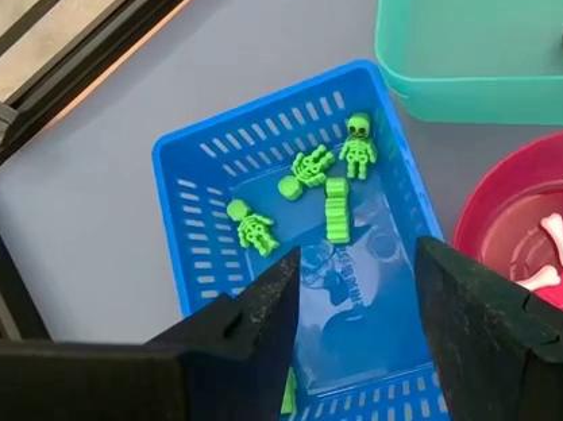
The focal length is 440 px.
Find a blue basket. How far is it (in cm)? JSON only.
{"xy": [224, 192], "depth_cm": 24.8}
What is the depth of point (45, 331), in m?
0.26
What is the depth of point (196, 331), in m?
0.06
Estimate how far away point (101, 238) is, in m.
0.27
